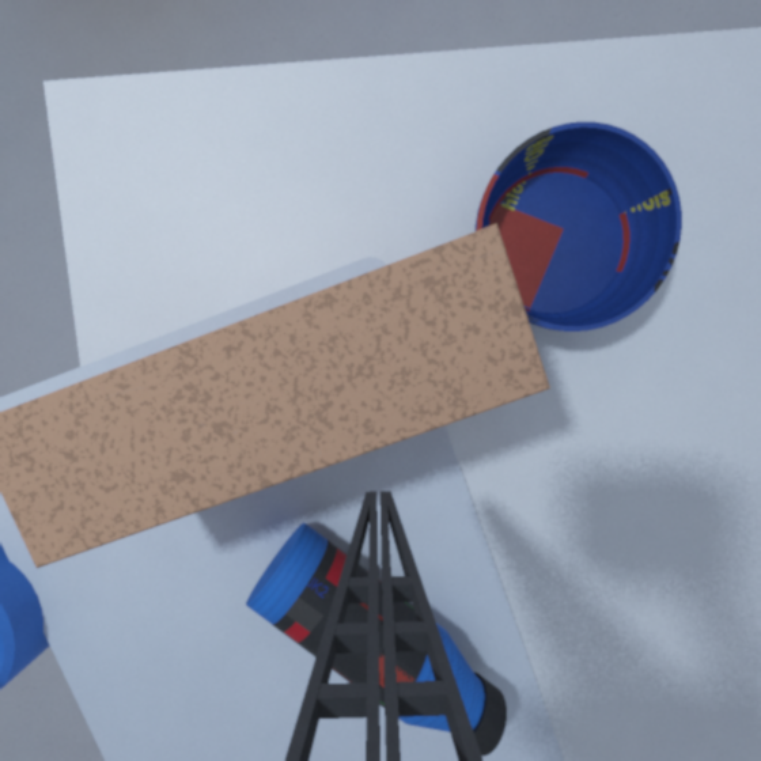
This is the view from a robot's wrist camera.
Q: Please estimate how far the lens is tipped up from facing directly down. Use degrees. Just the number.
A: 6
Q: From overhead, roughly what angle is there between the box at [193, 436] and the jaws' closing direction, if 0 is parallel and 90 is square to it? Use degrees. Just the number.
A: 19
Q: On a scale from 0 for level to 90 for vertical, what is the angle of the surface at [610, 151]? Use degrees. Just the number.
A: 75
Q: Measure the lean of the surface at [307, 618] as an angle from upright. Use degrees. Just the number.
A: 85
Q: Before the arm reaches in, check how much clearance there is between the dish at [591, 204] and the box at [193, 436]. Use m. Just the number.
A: 0.008
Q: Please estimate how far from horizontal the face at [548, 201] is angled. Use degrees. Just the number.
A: 0
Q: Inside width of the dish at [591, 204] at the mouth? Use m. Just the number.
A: 0.085
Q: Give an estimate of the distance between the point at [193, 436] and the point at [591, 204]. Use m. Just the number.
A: 0.207
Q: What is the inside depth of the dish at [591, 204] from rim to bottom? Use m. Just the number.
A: 0.024
